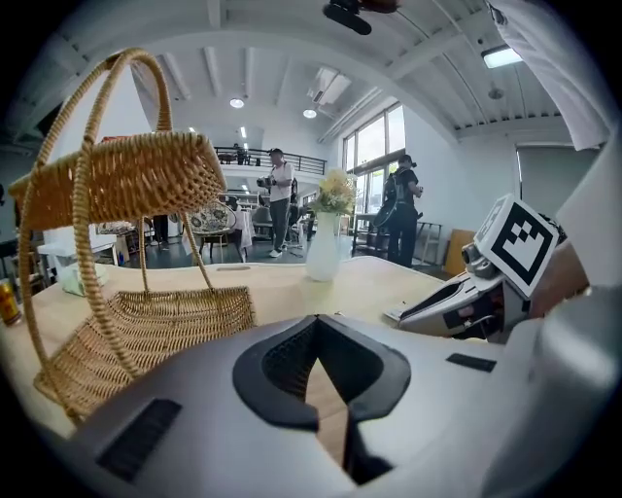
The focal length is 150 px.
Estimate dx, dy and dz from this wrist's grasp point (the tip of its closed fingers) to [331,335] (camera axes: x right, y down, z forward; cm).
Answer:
(0.4, 0.3, -2.7)

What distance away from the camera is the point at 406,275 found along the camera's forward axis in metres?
0.490

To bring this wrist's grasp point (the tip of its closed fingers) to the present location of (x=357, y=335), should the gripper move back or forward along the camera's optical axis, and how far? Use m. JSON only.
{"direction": "back", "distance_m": 0.039}

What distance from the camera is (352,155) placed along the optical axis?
5.172 metres

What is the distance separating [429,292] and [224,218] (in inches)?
54.85

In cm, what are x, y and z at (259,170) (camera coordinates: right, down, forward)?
(-210.1, -292.3, 515.1)

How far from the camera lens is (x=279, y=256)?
2306 millimetres

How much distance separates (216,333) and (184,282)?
27.0cm

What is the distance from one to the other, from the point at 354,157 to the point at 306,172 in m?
2.019

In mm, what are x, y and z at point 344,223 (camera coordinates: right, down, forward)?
(1185, -844, 5389)

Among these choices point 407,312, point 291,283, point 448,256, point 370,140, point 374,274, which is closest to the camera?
point 407,312

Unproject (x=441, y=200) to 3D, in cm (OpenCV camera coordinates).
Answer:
(248.0, -86.4, 222.0)

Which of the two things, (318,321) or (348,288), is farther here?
(348,288)

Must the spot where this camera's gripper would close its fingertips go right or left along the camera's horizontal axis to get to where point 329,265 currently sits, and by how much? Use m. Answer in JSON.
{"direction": "right", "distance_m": 0.041}

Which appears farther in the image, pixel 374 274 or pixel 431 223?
pixel 431 223

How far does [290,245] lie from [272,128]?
5.037 m

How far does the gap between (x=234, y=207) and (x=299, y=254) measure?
1.988 meters

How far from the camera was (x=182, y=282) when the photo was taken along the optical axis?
31.9 centimetres

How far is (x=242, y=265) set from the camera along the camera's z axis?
0.513 metres

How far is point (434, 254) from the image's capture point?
2309 millimetres

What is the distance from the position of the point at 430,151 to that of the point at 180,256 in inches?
195.79

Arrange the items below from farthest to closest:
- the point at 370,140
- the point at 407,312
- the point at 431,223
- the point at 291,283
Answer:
the point at 370,140, the point at 431,223, the point at 291,283, the point at 407,312

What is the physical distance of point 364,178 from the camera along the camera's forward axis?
476.7 centimetres

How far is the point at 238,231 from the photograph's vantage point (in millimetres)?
1478

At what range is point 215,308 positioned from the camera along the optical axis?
212 mm

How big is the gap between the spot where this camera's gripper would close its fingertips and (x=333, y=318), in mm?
16

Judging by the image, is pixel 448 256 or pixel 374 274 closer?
pixel 374 274
